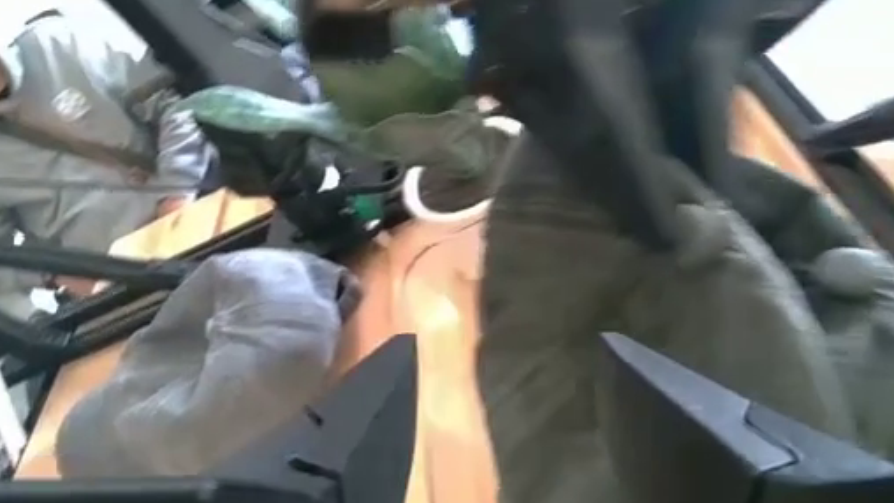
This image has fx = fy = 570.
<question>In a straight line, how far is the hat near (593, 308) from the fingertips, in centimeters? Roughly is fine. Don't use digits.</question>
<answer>eight centimetres</answer>
